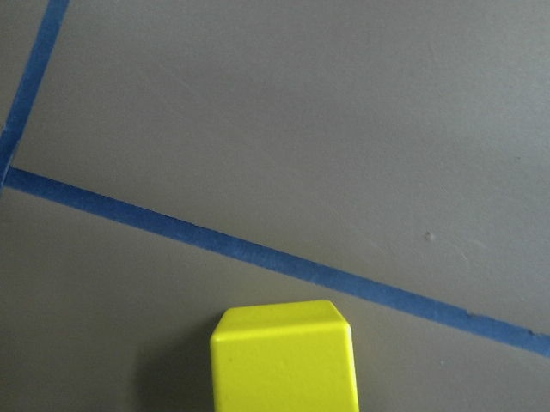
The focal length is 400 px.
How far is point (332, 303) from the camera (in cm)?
17.7
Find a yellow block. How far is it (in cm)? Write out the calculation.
Pixel: (284, 355)
Opposite edges: (212, 365), (352, 354)
Apparent span = sqrt((352 - 212)^2 + (365 - 354)^2) = 140 px
True span: about 4.8 cm
Depth = focal length * true span / apparent span = 400 * 4.8 / 140 = 13.7 cm
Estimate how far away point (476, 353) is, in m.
0.18
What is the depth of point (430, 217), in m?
0.19
